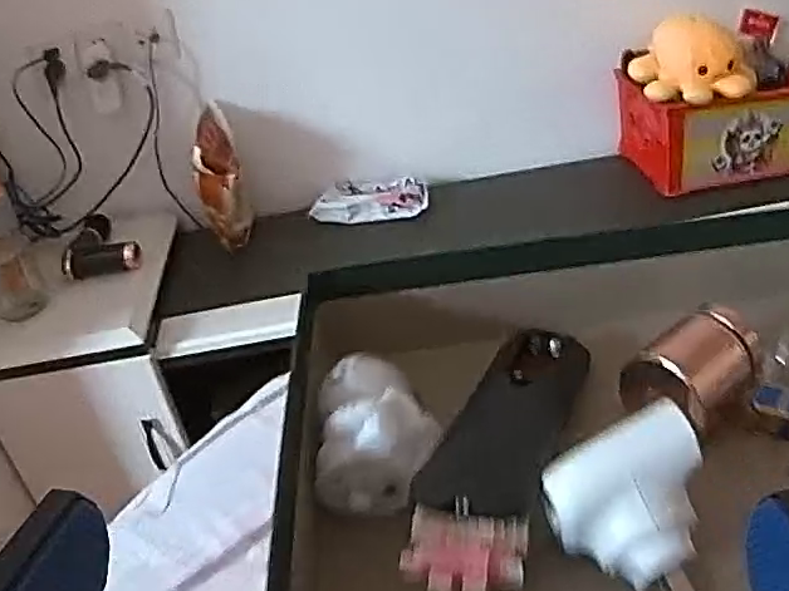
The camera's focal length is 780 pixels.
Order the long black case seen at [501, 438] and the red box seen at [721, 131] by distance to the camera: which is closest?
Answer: the long black case
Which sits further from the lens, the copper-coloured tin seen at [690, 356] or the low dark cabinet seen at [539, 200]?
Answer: the low dark cabinet
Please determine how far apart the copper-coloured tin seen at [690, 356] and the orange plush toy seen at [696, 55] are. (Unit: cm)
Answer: 94.8 cm
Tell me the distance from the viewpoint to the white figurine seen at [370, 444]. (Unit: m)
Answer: 0.284 m
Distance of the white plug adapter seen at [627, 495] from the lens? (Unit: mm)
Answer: 248 mm
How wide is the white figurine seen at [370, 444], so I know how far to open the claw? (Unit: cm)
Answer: 4.6 cm
